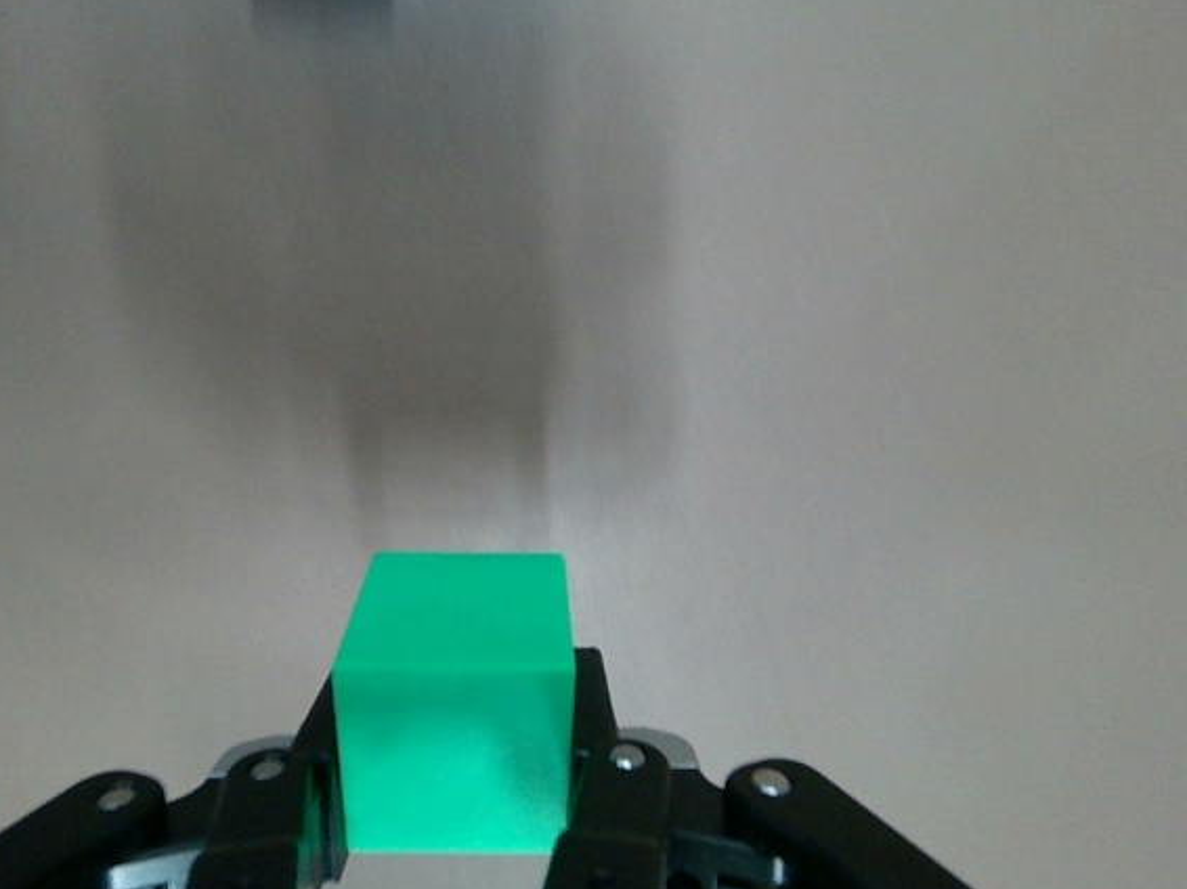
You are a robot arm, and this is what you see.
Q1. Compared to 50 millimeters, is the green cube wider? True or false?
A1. False

